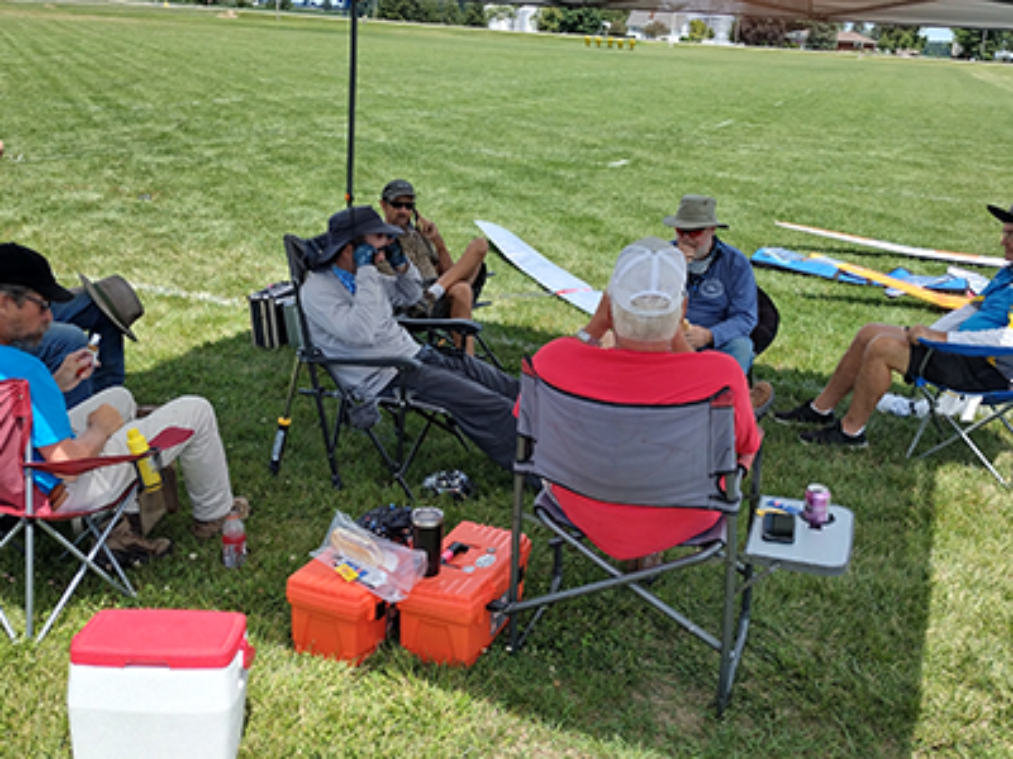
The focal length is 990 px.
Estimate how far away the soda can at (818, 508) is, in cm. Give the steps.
Endpoints: (817, 483), (816, 529)
True size ≈ 15.7 cm
Size in the image = √((817 − 816)² + (529 − 483)²) = 46 px
Distance from the camera = focal length × true size / size in the image = 990 × 15.7 / 46 = 337.9 cm
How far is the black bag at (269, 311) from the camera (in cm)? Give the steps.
Endpoints: (271, 283), (271, 349)
True size ≈ 34.7 cm
Size in the image = 349 − 283 = 66 px
Distance from the camera = focal length × true size / size in the image = 990 × 34.7 / 66 = 520.5 cm
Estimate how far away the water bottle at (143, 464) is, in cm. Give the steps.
Endpoints: (131, 427), (155, 491)
True size ≈ 23.7 cm
Size in the image = √((155 − 131)² + (491 − 427)²) = 68 px
Distance from the camera = focal length × true size / size in the image = 990 × 23.7 / 68 = 345.0 cm
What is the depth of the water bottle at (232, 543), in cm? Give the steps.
Endpoints: (234, 511), (237, 568)
True size ≈ 22.3 cm
Size in the image = √((237 − 234)² + (568 − 511)²) = 57 px
Distance from the camera = focal length × true size / size in the image = 990 × 22.3 / 57 = 387.3 cm
